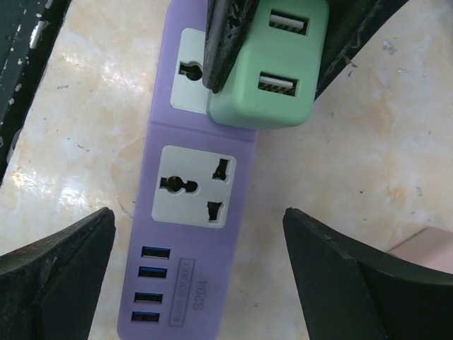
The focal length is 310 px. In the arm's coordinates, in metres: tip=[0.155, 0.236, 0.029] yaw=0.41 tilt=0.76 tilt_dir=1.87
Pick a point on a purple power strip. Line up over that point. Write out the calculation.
Purple power strip: at (178, 314)
Going straight down, the gripper lands at: (200, 214)
Offset right in the picture ~ -0.011 m
Offset up in the picture ~ -0.043 m
Picture right, in the arm's axes = (cos(yaw), sin(yaw)) = (cos(0.41), sin(0.41)) = (0.917, 0.399)
Picture up, in the arm's axes = (-sin(yaw), cos(yaw)) = (-0.399, 0.917)
Move = offset right * picture right + offset up * picture up = -0.011 * (0.917, 0.399) + (-0.043) * (-0.399, 0.917) = (0.007, -0.044) m
Target = tip + move = (0.155, 0.236) + (0.007, -0.044) = (0.162, 0.192) m
Distance to move = sqrt(0.007**2 + (-0.044)**2) = 0.045 m
Lined up to begin with (within 0.02 m)? 0.045 >= 0.02, so no
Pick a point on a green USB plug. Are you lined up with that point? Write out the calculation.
Green USB plug: at (264, 100)
Going straight down, the gripper lands at: (200, 214)
Offset right in the picture ~ 0.013 m
Offset up in the picture ~ 0.048 m
Picture right, in the arm's axes = (cos(yaw), sin(yaw)) = (cos(0.41), sin(0.41)) = (0.917, 0.399)
Picture up, in the arm's axes = (-sin(yaw), cos(yaw)) = (-0.399, 0.917)
Move = offset right * picture right + offset up * picture up = 0.013 * (0.917, 0.399) + 0.048 * (-0.399, 0.917) = (-0.007, 0.049) m
Target = tip + move = (0.155, 0.236) + (-0.007, 0.049) = (0.148, 0.285) m
Distance to move = sqrt((-0.007)**2 + 0.049**2) = 0.049 m
Lined up (within 0.02 m)? 0.049 >= 0.02, so no
